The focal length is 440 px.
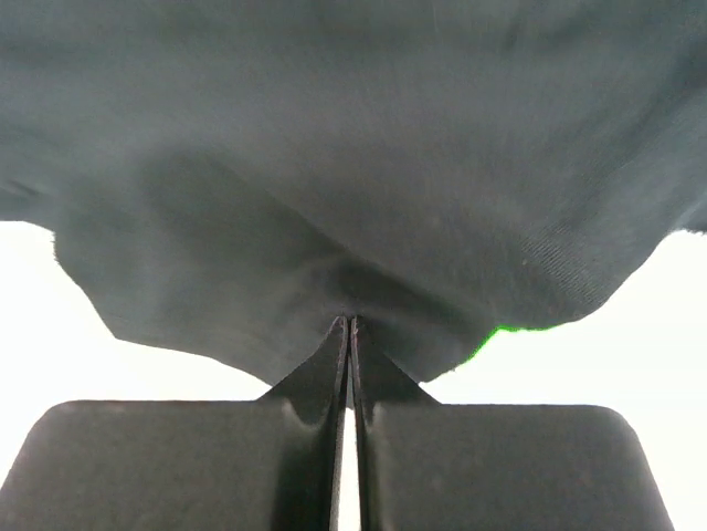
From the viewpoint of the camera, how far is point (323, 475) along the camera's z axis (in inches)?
2.15

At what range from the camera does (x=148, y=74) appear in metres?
0.125

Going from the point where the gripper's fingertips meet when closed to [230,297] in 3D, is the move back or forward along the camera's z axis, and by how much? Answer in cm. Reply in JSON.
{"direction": "forward", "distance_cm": 2.8}

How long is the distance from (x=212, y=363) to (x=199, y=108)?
0.124 metres

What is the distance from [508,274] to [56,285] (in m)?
0.188

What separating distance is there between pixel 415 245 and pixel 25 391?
0.223 metres

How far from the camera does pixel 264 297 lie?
0.572 feet

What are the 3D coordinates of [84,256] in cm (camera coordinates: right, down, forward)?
(-10.7, -0.6, 17.0)

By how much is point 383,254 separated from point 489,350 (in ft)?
0.262

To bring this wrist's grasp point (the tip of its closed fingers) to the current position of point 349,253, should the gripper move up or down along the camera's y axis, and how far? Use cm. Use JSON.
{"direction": "up", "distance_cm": 2.5}

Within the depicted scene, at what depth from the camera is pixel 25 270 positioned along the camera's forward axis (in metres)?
0.186

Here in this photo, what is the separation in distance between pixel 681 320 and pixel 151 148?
0.704 feet

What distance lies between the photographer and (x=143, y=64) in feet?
0.404

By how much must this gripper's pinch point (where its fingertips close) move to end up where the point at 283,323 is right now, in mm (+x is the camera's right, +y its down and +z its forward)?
(-28, 3, 30)

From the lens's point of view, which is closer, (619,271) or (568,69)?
(568,69)

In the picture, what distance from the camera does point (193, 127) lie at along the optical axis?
13.2cm

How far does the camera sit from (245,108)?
0.414 ft

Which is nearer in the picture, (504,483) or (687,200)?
(504,483)

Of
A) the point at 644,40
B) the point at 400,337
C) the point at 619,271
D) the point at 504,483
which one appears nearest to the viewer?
the point at 504,483

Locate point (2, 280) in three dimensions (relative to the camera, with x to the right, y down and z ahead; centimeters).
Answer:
(-15.5, 0.4, 19.0)

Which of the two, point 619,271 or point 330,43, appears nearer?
point 330,43

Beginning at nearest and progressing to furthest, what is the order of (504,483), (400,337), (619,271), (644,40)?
(504,483)
(644,40)
(619,271)
(400,337)

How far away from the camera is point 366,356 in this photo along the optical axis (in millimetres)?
105

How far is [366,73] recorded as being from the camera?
0.389 feet

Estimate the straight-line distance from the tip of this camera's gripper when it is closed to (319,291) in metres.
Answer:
0.022

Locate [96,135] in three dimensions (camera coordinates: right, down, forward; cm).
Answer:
(-8.2, -4.3, 13.7)

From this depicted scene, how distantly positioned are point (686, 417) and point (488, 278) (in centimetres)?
15.0
